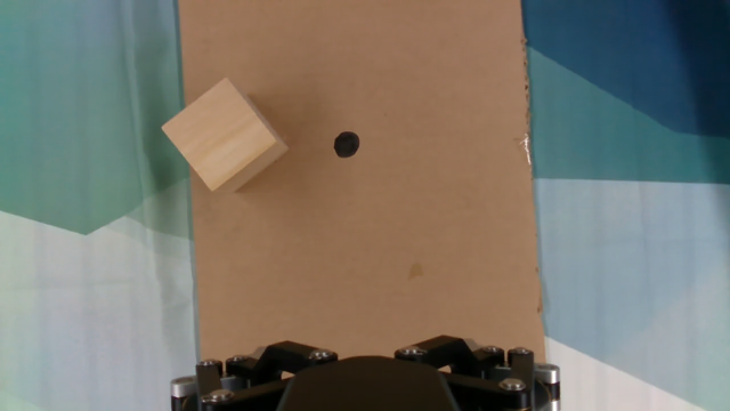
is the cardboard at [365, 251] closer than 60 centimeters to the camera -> Yes
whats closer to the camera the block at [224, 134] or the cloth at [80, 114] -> The block
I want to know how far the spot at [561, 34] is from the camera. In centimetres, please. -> 43.5 centimeters
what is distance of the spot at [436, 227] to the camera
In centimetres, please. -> 43.0 centimeters
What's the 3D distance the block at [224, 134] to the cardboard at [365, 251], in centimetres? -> 14.7 centimeters
